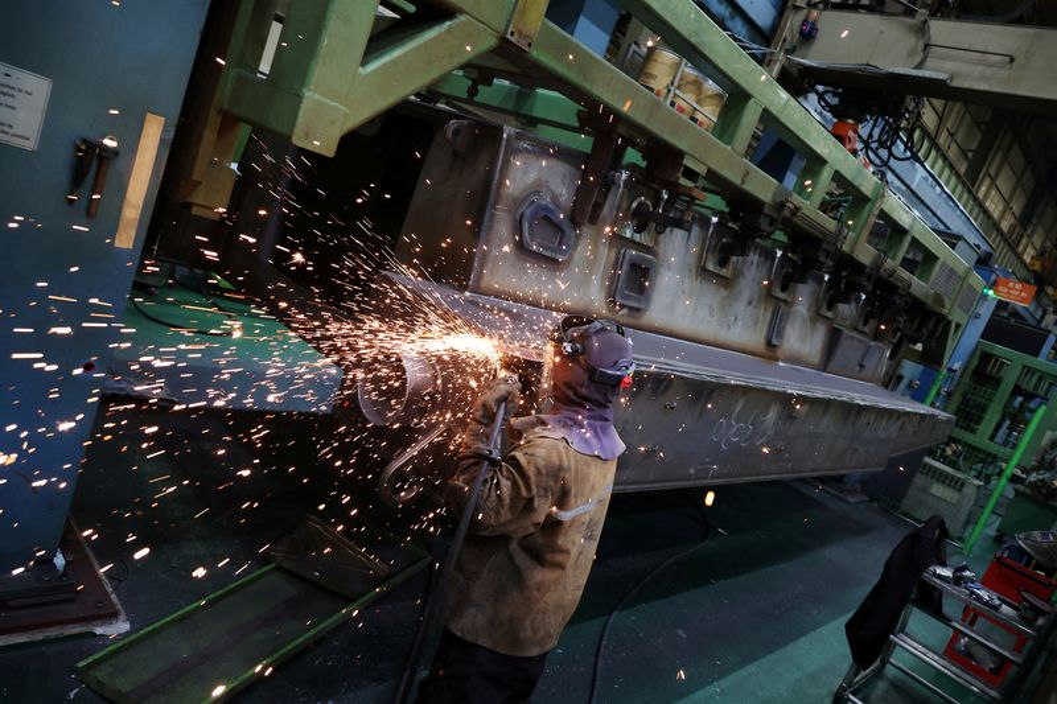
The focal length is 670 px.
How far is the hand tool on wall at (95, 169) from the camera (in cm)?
194.3
